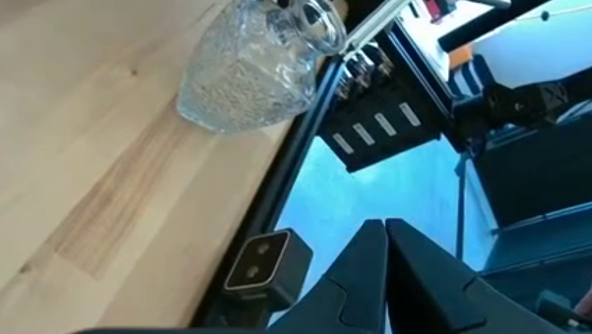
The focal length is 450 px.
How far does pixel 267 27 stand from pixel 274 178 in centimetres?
14.5

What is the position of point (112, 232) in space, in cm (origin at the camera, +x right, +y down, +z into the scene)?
(-10.6, 3.8, 27.5)

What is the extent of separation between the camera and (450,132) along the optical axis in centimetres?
68.5

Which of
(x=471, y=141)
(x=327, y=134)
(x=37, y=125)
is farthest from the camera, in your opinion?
(x=327, y=134)

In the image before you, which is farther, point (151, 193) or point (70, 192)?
point (151, 193)

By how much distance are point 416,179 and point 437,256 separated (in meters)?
2.282

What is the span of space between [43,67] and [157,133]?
0.251 feet

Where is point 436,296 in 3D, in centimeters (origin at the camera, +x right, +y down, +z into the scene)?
(2.1, 1.9, 6.6)

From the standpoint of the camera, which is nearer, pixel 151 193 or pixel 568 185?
pixel 151 193

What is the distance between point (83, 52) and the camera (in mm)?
300

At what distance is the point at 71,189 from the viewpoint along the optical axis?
266mm

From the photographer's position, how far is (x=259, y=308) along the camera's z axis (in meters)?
0.278

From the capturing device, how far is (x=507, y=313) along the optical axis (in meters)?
0.060

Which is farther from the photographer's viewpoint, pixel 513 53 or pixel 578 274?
pixel 513 53

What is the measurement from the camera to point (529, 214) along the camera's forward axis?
2699mm

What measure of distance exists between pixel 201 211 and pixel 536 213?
2821mm

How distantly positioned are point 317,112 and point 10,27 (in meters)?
0.265

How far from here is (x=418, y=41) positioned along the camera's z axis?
2.247 ft

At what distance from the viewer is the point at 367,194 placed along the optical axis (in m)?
1.907

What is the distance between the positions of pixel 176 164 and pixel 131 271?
0.080 metres

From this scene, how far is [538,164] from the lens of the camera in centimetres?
262.5

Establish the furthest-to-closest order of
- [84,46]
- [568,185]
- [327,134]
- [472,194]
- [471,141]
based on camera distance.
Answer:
[472,194] > [568,185] > [327,134] > [471,141] > [84,46]

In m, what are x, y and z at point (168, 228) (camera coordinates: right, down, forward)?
(-0.082, 0.040, 0.303)
